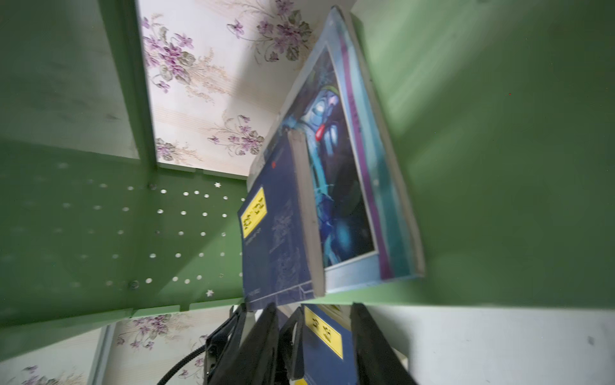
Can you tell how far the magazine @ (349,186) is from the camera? 0.134m.
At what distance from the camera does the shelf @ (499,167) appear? 0.075m.
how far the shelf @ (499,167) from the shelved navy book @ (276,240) 0.168m.
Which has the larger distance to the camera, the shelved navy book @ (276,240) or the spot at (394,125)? The shelved navy book @ (276,240).
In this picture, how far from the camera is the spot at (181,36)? 0.341m.
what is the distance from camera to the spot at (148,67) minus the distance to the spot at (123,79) 0.185m.
